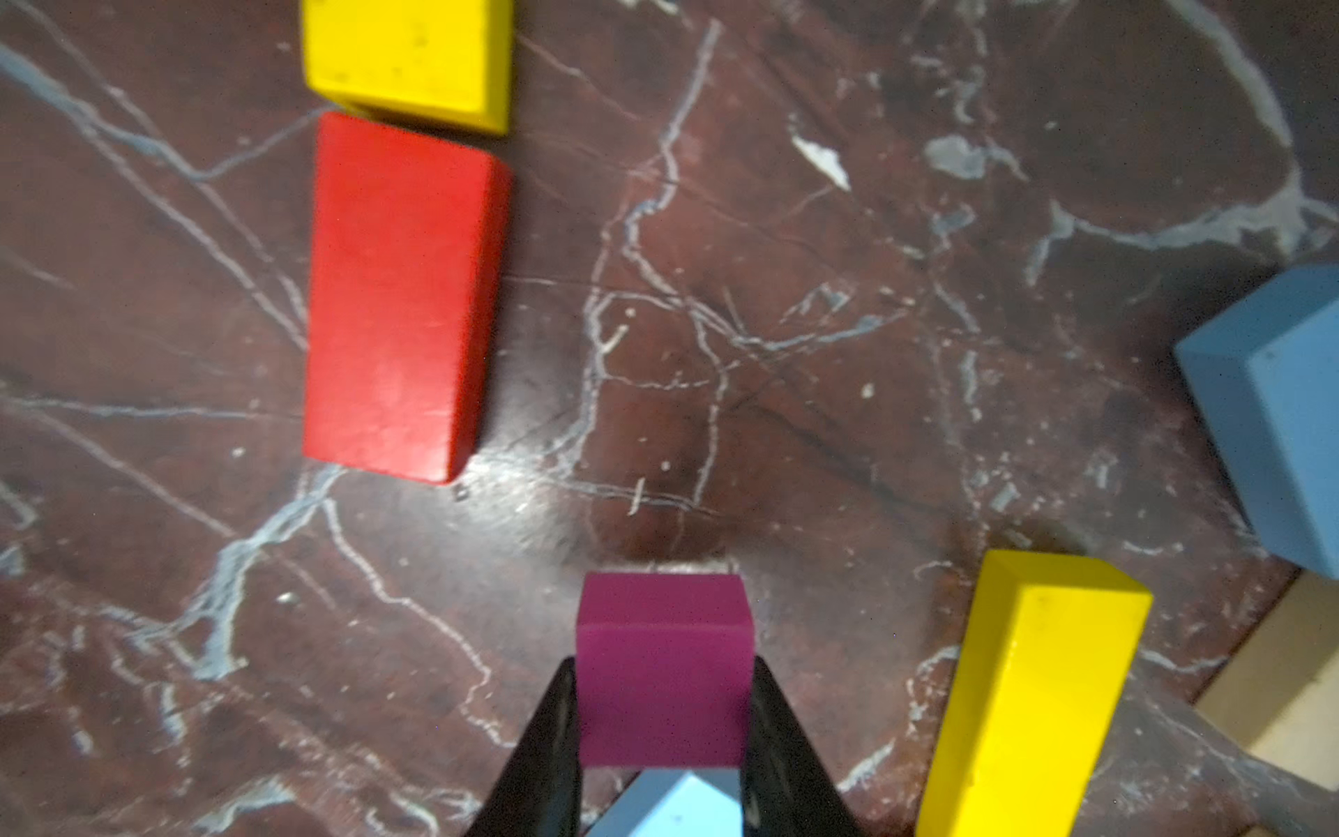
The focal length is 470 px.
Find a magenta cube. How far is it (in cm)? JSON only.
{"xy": [662, 630], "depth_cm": 7.7}
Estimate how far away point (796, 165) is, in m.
0.097
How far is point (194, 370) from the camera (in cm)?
10.5
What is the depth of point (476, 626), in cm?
12.1
